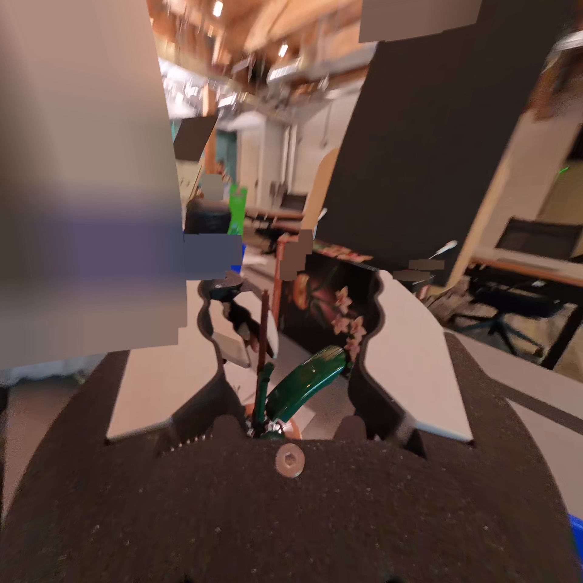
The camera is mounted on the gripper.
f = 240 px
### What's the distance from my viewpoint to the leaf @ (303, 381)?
0.214 m

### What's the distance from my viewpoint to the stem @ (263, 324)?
0.207 m

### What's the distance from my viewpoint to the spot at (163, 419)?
0.060 m

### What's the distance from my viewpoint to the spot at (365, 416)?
0.072 m

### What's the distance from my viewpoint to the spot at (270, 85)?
4.373 m

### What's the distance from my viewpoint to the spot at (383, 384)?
0.068 m

